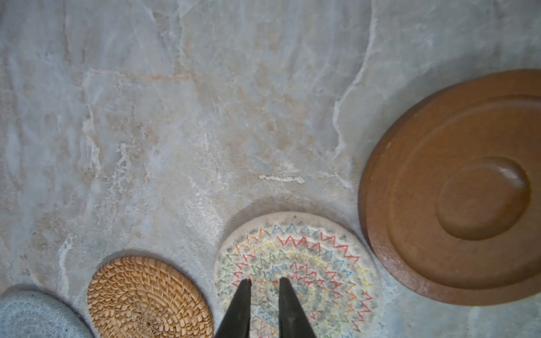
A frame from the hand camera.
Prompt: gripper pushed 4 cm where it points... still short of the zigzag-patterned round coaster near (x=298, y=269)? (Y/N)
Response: N

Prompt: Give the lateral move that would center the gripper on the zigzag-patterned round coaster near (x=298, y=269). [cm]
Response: right 2.2

